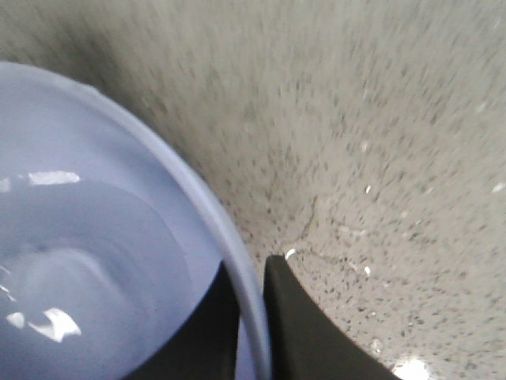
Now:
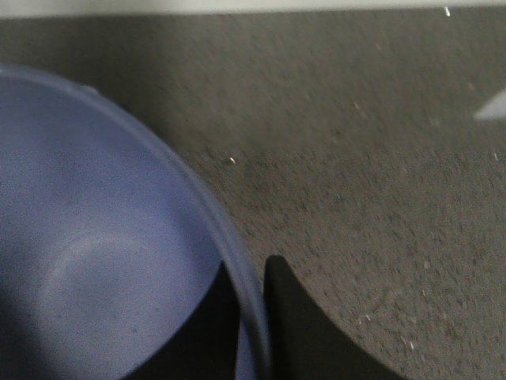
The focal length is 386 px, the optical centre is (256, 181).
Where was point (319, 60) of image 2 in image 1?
out of view
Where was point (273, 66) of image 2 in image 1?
out of view
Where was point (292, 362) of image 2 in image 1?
on the gripper
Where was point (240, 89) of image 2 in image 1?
out of view
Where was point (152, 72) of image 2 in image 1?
out of view
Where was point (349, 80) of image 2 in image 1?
out of view
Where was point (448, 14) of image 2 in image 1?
out of view
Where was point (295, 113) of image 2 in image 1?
out of view
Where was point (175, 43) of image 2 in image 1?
out of view
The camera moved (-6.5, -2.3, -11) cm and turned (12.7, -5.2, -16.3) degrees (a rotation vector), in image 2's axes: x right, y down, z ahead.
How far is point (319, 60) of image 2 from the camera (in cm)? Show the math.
Same point in image 1: out of view, so can't triangulate
Estimated depth ≈ 36.7 cm
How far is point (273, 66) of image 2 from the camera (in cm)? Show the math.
Same point in image 1: out of view, so can't triangulate
Estimated depth ≈ 36.5 cm
